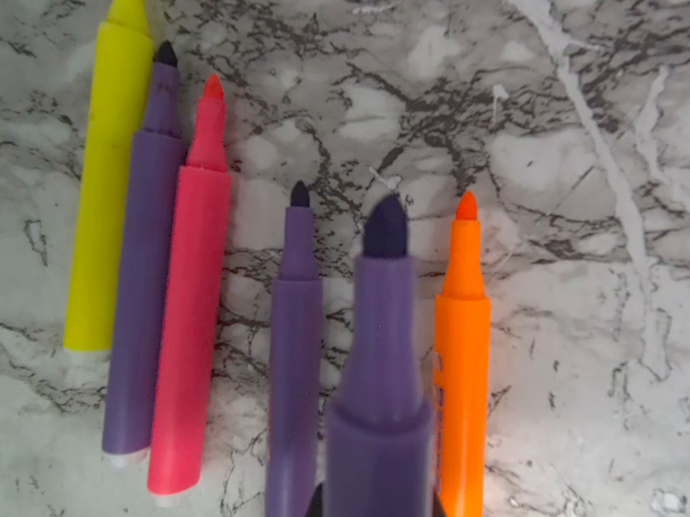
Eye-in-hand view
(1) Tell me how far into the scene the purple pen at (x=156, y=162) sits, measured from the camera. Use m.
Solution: Roughly 0.130 m from the viewpoint.
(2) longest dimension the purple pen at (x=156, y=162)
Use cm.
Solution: Estimated 12.3 cm.
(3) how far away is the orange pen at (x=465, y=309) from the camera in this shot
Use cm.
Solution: Estimated at 11.4 cm.
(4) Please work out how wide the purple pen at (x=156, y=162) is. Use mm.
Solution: Around 14 mm, I'd say.
